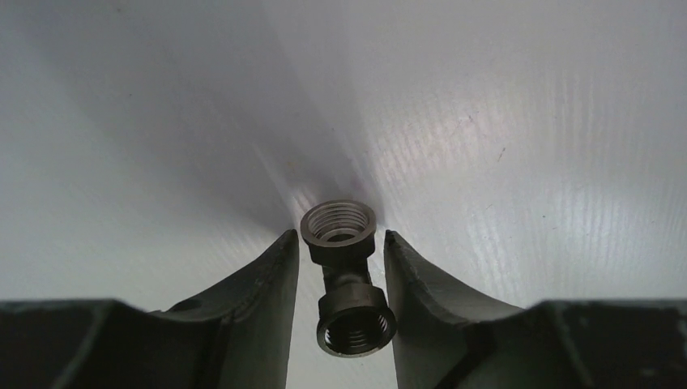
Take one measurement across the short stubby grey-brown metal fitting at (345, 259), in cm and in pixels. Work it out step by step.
Physical size ~ 5.5 cm
Opposite edges: (337, 200), (360, 356)
Size in pixels = sqrt((360 - 337)**2 + (356 - 200)**2) = 158 px
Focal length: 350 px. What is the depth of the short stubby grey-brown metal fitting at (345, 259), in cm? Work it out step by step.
Depth = focal length * physical size / size in pixels = 350 * 5.5 / 158 = 12.2 cm
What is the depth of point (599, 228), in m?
0.177
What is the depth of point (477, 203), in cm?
15.6
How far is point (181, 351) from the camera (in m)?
0.047
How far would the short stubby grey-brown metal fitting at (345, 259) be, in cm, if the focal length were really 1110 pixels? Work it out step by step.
Depth = focal length * physical size / size in pixels = 1110 * 5.5 / 158 = 38.6 cm
